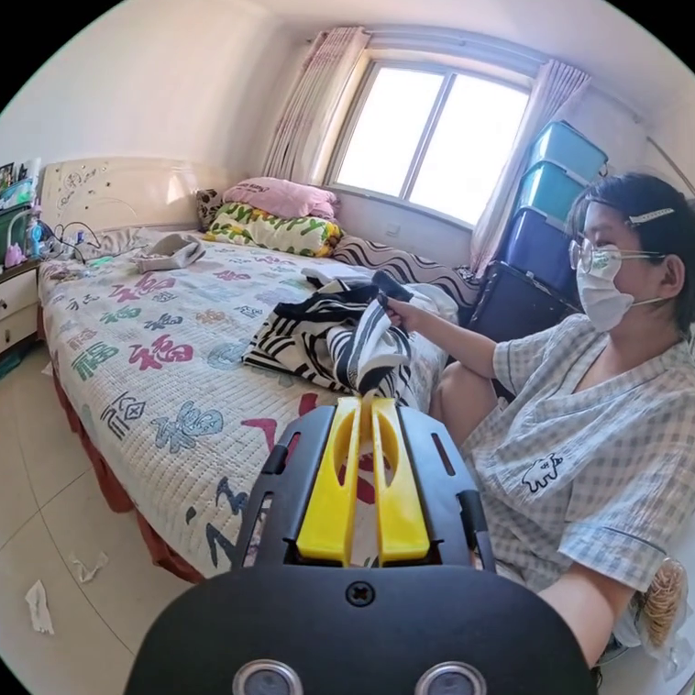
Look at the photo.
Q: What is the depth value of the spot at pixel (572, 288)? Report lengths in centimetres. Digits only.
A: 105.8
Q: What is the depth value of the spot at pixel (146, 357)? Report lengths in centimetres. Digits only.
A: 38.1
Q: What is the depth value of the spot at pixel (468, 283)? Report lengths in centimetres. Digits only.
A: 156.5
Q: What is the depth value of the spot at pixel (141, 447)? Report lengths in centimetres. Digits only.
A: 24.2
Q: What is the depth value of the spot at pixel (558, 247)? Report lengths in centimetres. Digits only.
A: 103.9
Q: What is the depth value of the spot at pixel (414, 204)? Report lengths in centimetres. Digits only.
A: 200.0
